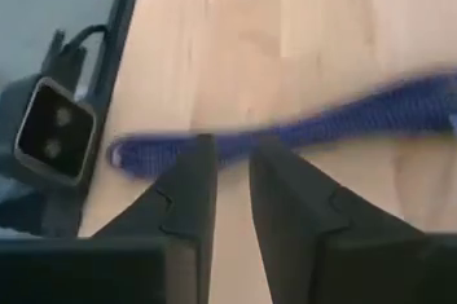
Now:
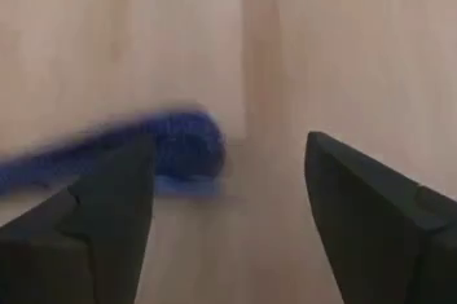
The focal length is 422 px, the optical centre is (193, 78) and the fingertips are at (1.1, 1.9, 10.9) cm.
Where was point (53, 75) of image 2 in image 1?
[315, 59]
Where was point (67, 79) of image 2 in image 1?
[329, 60]
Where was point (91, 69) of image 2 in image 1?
[350, 50]
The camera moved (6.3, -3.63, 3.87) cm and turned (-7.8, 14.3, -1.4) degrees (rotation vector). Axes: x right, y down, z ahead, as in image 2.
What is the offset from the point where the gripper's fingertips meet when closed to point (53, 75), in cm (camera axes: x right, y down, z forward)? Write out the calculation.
Same point in image 1: (315, 59)
Lens distortion: small
With the camera's turn undone = (315, 59) rotated by (7.8, -14.3, 1.4) degrees = (208, 4)
Disparity in x = 208 − 53 = 155 px
Pixels from centre = 208 − 193 = 15 px
Depth = (focal length × move right − pixels from centre × move ahead) ÷ disparity = (422 × 6.3 − 15 × 3.87) ÷ 155 = (2658.6 − 58.05) ÷ 155 = 2600.55 ÷ 155 = 16.8 cm
Right of the camera = (x − centre x) × depth ÷ focal length = (53 − 193) × 16.8 ÷ 422 = -5.6 cm
Down from the camera = (y − centre y) × depth ÷ focal length = (75 − 78) × 16.8 ÷ 422 = -0.1 cm
Offset = (right, down, depth) − fingertips = (-5.6, -0.1, 16.8) − (1.1, 1.9, 10.9) = (-6.7, -2.0, 5.9) cm
Between the fingers? no
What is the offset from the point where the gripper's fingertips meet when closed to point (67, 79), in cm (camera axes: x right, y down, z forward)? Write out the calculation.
Same point in image 1: (329, 60)
Lens distortion: small
With the camera's turn undone = (329, 60) rotated by (7.8, -14.3, 1.4) degrees = (221, 6)
Disparity in x = 221 − 67 = 154 px
Pixels from centre = 221 − 193 = 28 px
Depth = (focal length × move right − pixels from centre × move ahead) ÷ disparity = (422 × 6.3 − 28 × 3.87) ÷ 154 = (2658.6 − 108.36) ÷ 154 = 2550.24 ÷ 154 = 16.6 cm
Right of the camera = (x − centre x) × depth ÷ focal length = (67 − 193) × 16.6 ÷ 422 = -5.0 cm
Down from the camera = (y − centre y) × depth ÷ focal length = (79 − 78) × 16.6 ÷ 422 = 0.0 cm
Offset = (right, down, depth) − fingertips = (-5.0, 0.0, 16.6) − (1.1, 1.9, 10.9) = (-6.1, -1.9, 5.7) cm
Between the fingers? no
